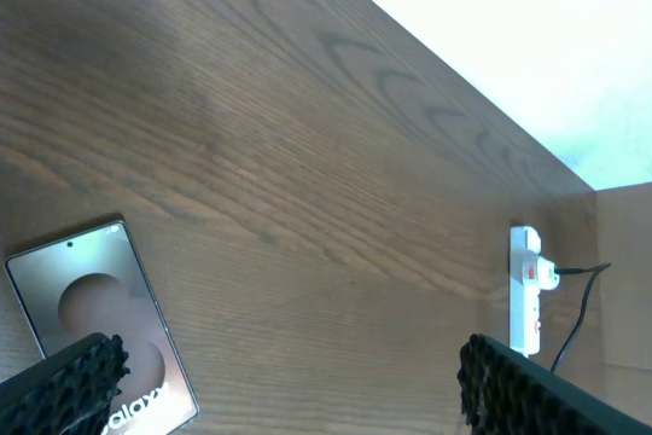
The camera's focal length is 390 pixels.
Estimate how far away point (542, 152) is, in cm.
81.7
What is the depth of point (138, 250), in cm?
30.2
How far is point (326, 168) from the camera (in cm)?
43.3
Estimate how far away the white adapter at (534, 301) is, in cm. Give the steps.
Physical span ≈ 20.7 cm
Edge pixels: (534, 228), (534, 353)
Span in the image = 353 - 228 = 125 px
Distance = focal length · physical span / span in the image = 390 · 20.7 / 125 = 64.6 cm
